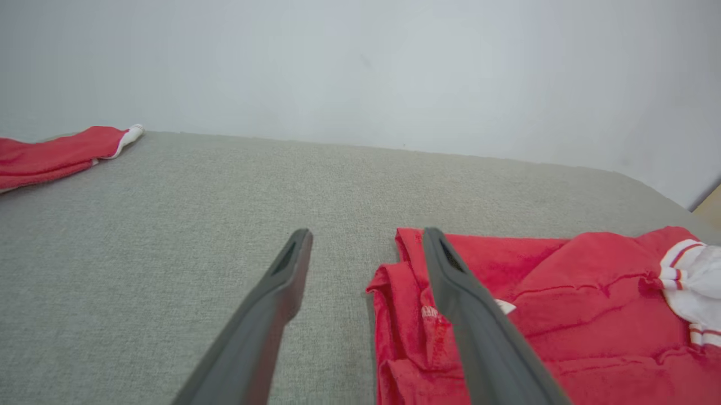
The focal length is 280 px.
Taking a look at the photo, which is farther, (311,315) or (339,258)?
(339,258)

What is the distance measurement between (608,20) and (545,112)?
0.238m

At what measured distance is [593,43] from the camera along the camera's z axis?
0.642 m

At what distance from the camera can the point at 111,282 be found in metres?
0.178

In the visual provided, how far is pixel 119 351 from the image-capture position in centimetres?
14.8

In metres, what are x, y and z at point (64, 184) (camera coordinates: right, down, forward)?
(-0.283, -0.010, 0.252)

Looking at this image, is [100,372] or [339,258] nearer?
[100,372]

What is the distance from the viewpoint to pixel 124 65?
50.8 cm

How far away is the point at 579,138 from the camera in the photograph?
0.811 m

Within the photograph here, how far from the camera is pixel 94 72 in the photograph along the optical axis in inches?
19.88

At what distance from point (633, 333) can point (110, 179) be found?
1.571ft

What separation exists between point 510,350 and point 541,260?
228 millimetres

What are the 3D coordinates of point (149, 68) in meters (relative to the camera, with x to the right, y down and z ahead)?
(-0.405, -0.245, 0.518)

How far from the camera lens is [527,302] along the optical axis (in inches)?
7.58

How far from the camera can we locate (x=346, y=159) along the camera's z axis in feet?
1.194

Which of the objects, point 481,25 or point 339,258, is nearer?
point 339,258

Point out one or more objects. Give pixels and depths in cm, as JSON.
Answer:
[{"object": "red cloth", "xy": [541, 304], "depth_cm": 19.5}]

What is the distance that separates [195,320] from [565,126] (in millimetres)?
955
